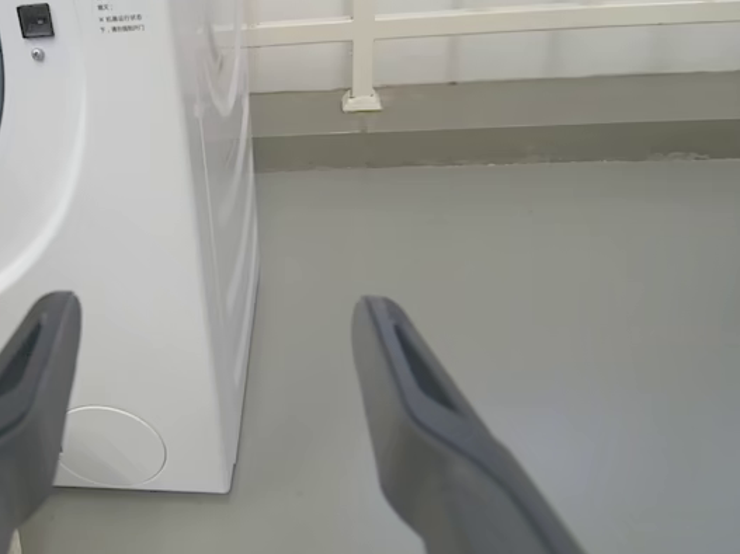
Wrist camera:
- Could you estimate how far the surface at (x=622, y=206) is from the camera? [centimeters]
- roughly 113.3 cm
- Give the depth of the white railing at pixel (x=560, y=11) relative to the camera. [centimeters]
- roughly 121.5 cm
- Next: the surface at (x=288, y=69) or the surface at (x=249, y=485), which is closer to the camera?
- the surface at (x=249, y=485)
- Is distance camera to the surface at (x=441, y=191) smaller than 200 cm?
- yep
- The surface at (x=277, y=469) is how far from the camera? [centimeters]
- roughly 68.3 cm
- Depth estimate for the surface at (x=709, y=167), please. [centimeters]
- roughly 123.9 cm
- Distance of the surface at (x=159, y=445) from the lens? [centimeters]
- roughly 58.0 cm
- Can you measure the surface at (x=622, y=206) to the white railing at pixel (x=560, y=11)? [centimeters]
- roughly 34.6 cm
